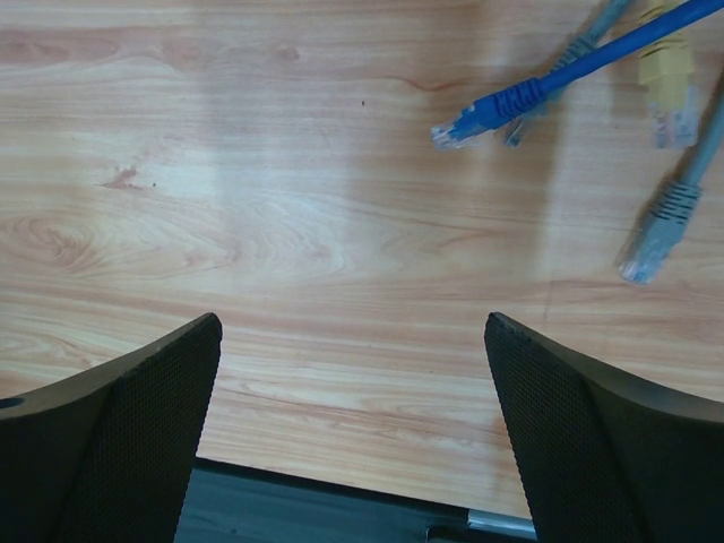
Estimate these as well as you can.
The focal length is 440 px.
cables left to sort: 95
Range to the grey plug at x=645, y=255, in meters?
0.177 meters
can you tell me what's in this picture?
a few network cables with clear plastic plugs lie at the upper right of a light wood-look surface, with two dark gripper fingers reaching in from the bottom corners.
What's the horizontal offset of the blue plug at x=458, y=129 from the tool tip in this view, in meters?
right by 0.040 meters
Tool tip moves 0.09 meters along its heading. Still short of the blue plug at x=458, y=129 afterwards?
no
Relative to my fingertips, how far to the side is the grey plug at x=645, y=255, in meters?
right by 0.119 meters
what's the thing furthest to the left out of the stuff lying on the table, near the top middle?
it's the plug end of a blue network cable.
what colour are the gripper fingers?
they're black or very dark grey.
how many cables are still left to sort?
there are 95 cables left to sort.
